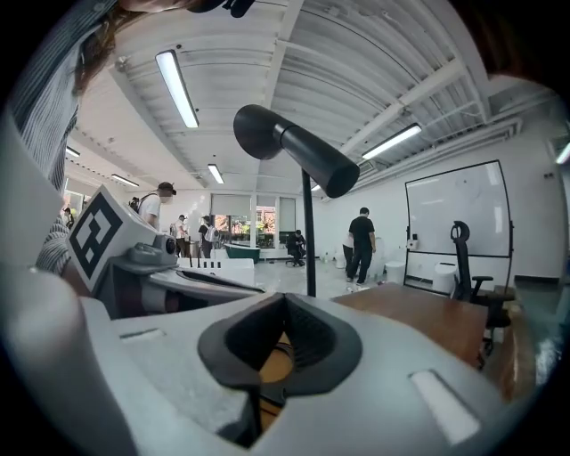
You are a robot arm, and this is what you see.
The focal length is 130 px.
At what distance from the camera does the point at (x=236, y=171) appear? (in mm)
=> approximately 3720 mm
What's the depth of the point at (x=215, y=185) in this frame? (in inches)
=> approximately 181.8 in
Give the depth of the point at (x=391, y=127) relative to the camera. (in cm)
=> approximately 173.1 cm
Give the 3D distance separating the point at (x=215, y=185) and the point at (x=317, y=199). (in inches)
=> approximately 157.8 in
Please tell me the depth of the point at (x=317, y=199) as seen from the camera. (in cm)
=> approximately 524.7 cm
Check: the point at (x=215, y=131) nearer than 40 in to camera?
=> no
